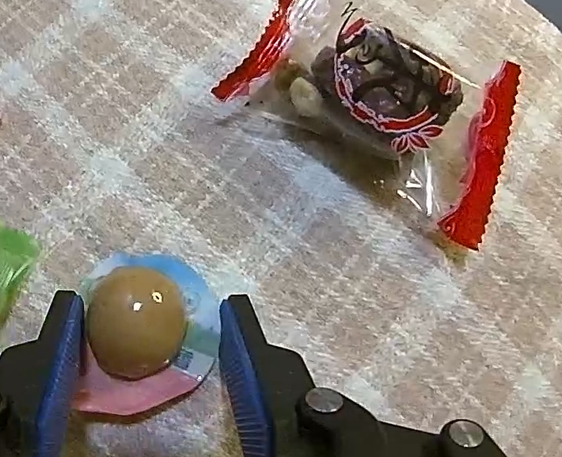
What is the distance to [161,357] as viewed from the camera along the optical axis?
4.57 inches

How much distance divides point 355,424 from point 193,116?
3.97 inches

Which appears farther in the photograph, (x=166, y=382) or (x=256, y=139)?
(x=256, y=139)

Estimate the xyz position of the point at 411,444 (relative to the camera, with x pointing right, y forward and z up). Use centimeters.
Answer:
(2.7, 8.4, -4.0)

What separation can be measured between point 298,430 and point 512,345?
3.66 inches

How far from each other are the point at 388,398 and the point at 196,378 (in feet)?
0.18

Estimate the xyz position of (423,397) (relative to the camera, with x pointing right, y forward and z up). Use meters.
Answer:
(0.044, 0.133, -0.049)

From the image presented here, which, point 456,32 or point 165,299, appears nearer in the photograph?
point 165,299

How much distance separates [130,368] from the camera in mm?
115

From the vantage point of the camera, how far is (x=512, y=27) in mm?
173

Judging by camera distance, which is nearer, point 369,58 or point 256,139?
point 369,58

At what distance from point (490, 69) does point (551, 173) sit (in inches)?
1.73

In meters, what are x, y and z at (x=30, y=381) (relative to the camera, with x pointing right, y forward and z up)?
(-0.045, 0.079, -0.030)

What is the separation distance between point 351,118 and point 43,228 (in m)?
0.09

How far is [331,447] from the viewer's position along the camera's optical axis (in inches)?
3.03

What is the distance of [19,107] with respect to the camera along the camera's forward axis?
135 millimetres

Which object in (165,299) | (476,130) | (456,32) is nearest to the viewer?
(165,299)

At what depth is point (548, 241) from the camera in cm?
15.1

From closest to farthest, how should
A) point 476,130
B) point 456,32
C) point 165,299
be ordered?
point 165,299 < point 476,130 < point 456,32

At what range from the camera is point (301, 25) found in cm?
13.4

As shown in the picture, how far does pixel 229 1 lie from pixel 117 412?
135 mm

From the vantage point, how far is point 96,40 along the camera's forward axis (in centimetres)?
14.5

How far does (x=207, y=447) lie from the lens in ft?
0.40
